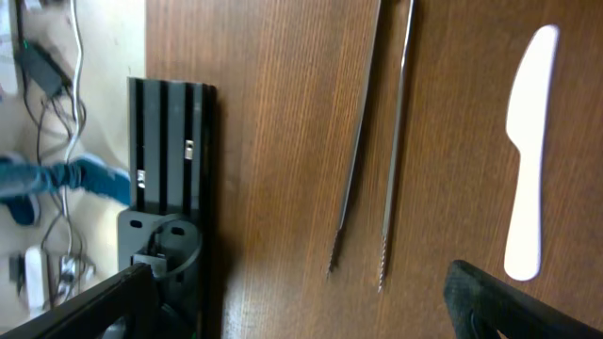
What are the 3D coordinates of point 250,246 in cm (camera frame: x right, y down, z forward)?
(-4.4, 6.3, 25.4)

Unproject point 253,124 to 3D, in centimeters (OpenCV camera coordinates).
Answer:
(-3.8, -3.5, 23.6)

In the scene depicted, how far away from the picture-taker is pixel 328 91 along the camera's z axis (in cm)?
22.3

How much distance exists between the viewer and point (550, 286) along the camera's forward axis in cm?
22.3

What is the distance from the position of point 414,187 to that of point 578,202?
4.40 inches

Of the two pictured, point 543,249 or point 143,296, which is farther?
point 543,249

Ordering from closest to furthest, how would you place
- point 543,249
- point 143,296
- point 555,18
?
point 143,296 → point 555,18 → point 543,249

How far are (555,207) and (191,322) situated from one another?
0.28 meters

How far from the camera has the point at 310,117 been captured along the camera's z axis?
22.8cm

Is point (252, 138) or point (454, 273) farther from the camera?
point (252, 138)

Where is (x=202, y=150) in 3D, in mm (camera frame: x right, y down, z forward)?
(-75, -15, 228)

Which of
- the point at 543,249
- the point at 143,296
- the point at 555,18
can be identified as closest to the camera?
the point at 143,296

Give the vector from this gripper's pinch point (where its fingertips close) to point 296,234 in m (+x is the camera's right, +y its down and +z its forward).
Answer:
(-0.004, 0.018, 0.151)

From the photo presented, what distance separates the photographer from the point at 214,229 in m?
0.26

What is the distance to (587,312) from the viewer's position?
223mm

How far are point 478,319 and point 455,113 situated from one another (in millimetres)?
165

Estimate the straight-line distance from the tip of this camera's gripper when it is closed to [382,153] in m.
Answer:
0.15

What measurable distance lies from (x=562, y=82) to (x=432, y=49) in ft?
0.28

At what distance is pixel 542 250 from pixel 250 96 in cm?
24.3

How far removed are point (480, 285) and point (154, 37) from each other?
26.1 centimetres

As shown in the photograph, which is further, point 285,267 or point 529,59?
point 285,267

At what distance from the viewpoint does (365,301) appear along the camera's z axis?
0.25 m

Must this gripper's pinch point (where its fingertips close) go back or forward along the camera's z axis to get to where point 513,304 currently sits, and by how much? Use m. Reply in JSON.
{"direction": "back", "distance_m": 0.029}

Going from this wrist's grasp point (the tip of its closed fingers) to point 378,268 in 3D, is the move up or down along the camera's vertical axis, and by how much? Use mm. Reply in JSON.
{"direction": "down", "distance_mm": 44}

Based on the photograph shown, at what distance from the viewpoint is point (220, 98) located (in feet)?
0.78

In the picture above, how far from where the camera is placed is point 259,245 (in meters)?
0.25

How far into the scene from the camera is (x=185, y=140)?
227mm
